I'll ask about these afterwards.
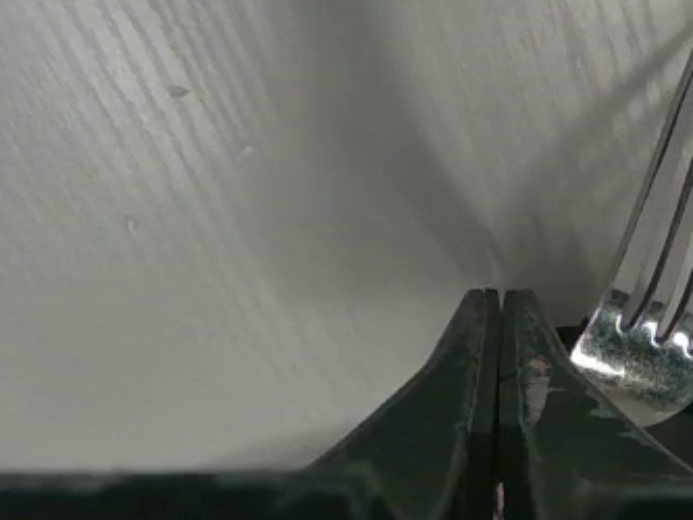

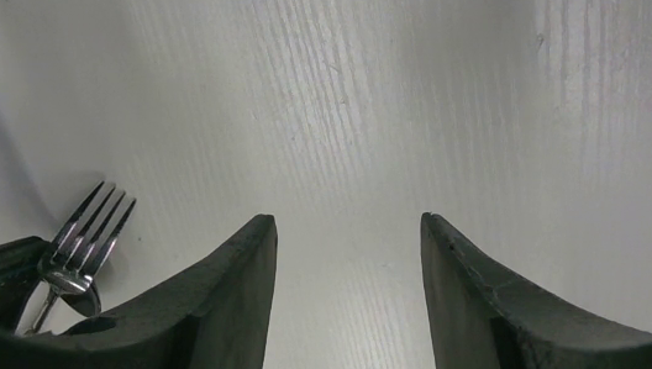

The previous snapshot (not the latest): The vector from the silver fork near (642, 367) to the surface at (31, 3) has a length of 10cm.
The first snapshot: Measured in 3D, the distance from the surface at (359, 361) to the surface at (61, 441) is 5cm.
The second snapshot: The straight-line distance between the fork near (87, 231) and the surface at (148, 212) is 4cm.
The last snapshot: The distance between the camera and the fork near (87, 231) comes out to 28cm.
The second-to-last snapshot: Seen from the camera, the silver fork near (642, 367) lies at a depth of 14cm.
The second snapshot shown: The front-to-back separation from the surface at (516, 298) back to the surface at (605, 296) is 14cm.
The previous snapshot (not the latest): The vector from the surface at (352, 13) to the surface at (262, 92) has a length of 2cm.
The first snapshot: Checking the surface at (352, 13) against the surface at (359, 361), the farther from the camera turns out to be the surface at (359, 361).
